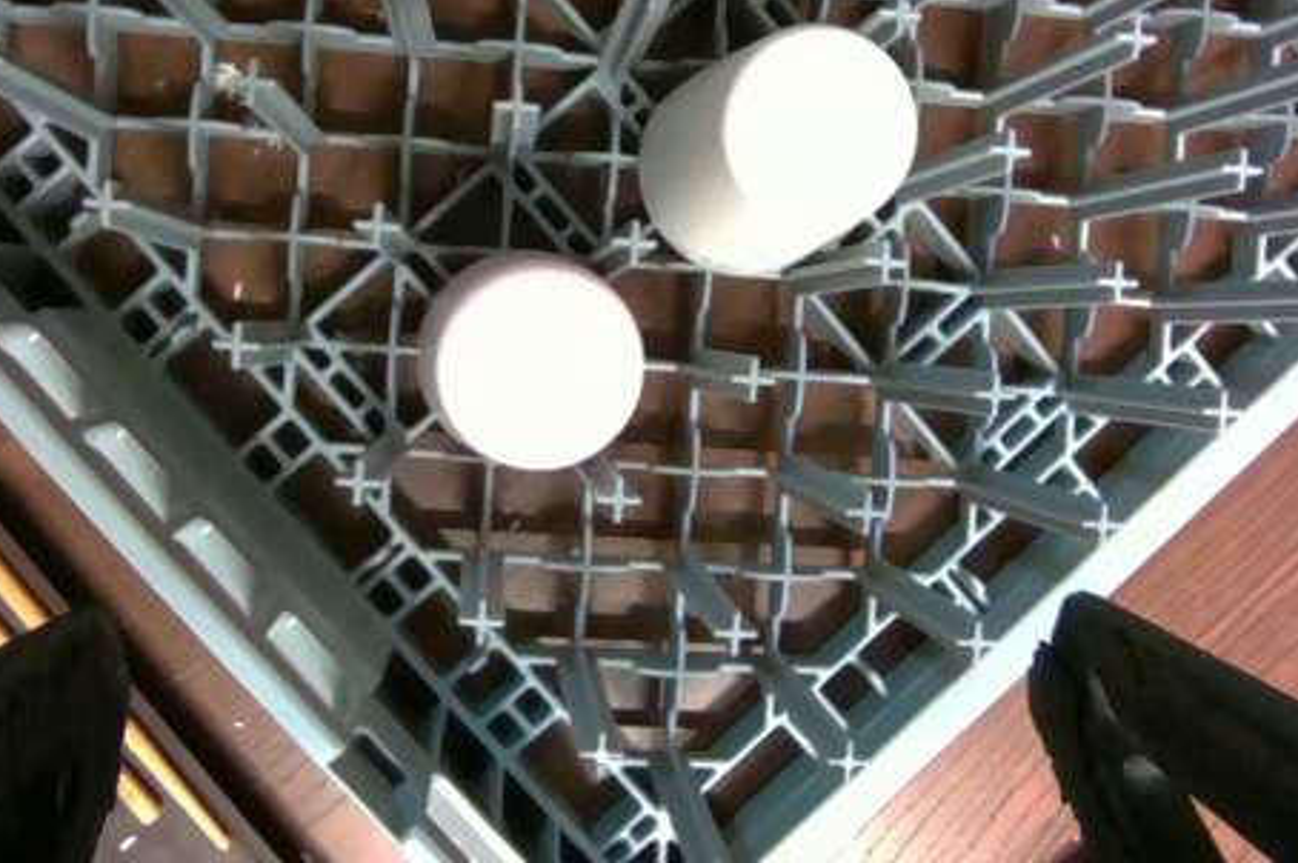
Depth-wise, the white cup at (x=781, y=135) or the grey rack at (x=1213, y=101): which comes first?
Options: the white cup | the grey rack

the white cup

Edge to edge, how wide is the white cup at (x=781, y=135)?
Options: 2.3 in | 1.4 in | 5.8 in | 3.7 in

2.3 in

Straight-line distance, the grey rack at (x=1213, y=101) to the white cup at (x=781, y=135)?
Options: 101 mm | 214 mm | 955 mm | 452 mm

214 mm

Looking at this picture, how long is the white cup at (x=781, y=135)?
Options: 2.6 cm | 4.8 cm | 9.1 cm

9.1 cm

